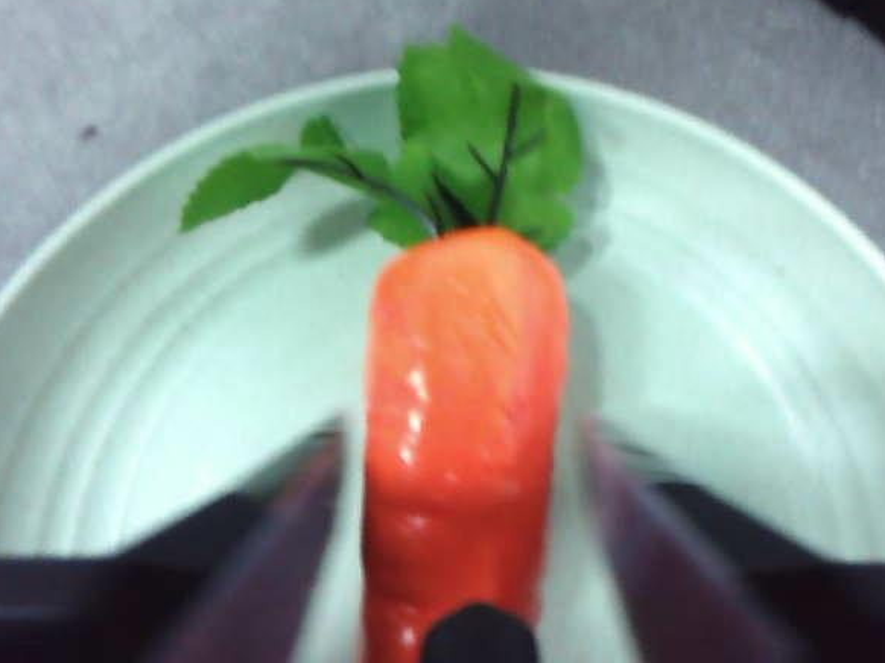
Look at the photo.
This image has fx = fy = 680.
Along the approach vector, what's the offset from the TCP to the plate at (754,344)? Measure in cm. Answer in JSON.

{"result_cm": 2.5}

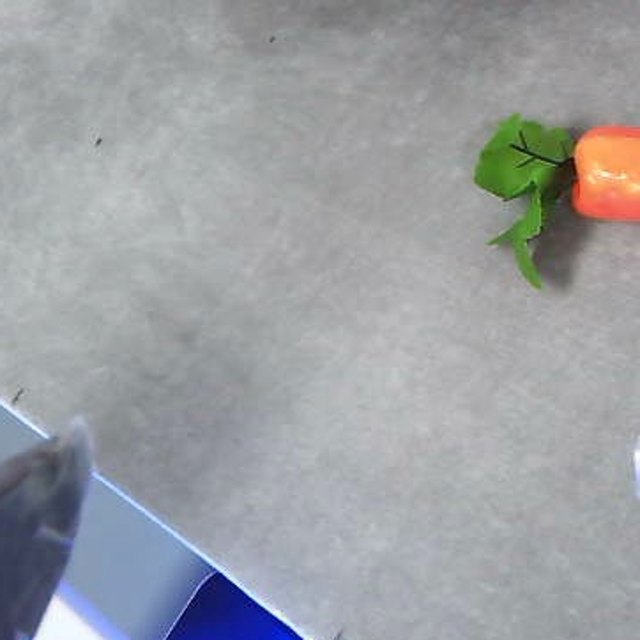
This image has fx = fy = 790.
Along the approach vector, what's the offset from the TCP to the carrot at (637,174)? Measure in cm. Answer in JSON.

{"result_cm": 21.0}

